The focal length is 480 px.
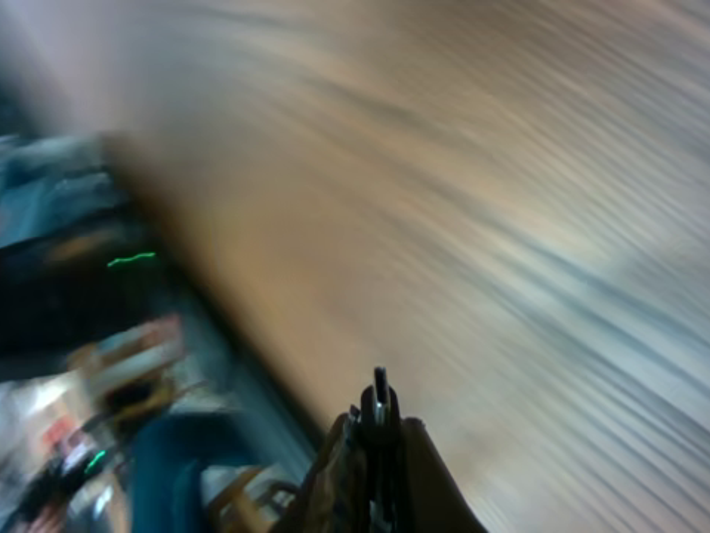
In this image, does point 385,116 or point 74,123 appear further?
point 74,123

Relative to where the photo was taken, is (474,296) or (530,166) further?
(474,296)

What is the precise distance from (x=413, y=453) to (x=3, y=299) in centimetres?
30.3

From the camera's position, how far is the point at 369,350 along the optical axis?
0.22m

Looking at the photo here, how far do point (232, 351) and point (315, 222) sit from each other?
150 mm

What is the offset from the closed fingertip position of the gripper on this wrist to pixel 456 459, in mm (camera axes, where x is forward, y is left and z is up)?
(111, -37, -49)

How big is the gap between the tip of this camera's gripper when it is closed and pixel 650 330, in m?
0.08

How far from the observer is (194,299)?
339 millimetres

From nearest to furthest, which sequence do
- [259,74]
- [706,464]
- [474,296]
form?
[706,464], [474,296], [259,74]

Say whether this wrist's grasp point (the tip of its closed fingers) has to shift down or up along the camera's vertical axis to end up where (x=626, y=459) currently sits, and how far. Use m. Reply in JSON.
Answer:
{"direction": "down", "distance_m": 0.026}

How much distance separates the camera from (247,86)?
0.22m

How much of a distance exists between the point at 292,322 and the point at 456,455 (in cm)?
11.3

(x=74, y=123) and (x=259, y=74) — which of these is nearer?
(x=259, y=74)

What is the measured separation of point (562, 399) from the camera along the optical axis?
0.15 meters

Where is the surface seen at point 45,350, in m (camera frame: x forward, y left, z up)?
(0.300, 0.184, -0.050)

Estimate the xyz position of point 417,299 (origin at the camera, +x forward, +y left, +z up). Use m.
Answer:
(0.188, -0.025, -0.013)

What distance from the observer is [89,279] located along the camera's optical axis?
1.060ft

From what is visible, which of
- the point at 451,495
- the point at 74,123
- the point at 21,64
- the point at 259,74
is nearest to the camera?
the point at 451,495

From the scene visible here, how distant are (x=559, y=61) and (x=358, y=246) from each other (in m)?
0.11

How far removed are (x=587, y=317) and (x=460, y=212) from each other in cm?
5.2

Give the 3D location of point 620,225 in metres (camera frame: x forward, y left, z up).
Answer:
(0.121, -0.070, 0.011)

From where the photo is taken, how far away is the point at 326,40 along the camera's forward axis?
0.18 m

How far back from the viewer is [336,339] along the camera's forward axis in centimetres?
24.1

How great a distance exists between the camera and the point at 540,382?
0.519 ft

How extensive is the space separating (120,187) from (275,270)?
196 millimetres

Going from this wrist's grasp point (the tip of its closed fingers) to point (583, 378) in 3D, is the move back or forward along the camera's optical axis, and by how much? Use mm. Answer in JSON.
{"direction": "forward", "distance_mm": 51}

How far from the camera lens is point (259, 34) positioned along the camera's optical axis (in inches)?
8.01
